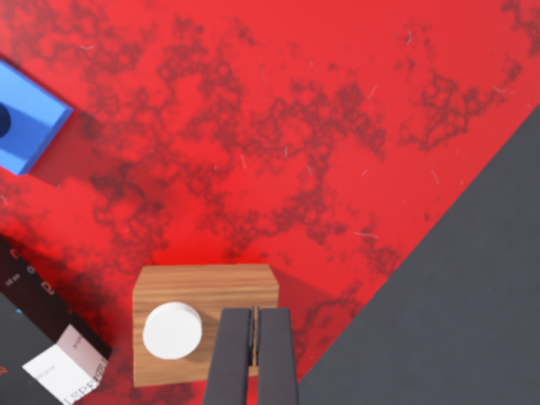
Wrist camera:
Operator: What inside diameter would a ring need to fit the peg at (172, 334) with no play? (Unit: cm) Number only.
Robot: 2.7
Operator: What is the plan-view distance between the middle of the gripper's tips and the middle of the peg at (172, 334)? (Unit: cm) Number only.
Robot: 4.5
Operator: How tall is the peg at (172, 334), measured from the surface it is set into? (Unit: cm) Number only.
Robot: 0.6
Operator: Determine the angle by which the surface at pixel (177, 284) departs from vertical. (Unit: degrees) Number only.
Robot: 1
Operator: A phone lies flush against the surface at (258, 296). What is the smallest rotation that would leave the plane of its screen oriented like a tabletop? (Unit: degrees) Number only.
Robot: 0
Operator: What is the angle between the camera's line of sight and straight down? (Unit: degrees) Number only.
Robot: 17
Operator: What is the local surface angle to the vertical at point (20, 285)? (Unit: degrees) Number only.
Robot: 0
